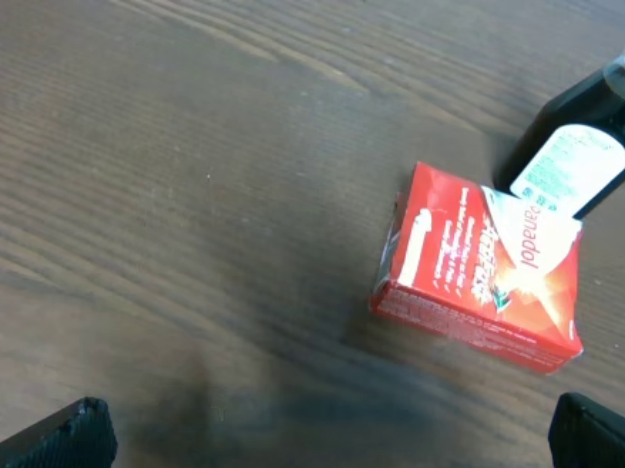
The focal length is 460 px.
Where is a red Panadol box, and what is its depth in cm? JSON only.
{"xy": [477, 279], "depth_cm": 19.4}
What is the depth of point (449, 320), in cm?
19.8
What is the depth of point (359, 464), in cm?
18.0
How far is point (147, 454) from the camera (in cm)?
16.8
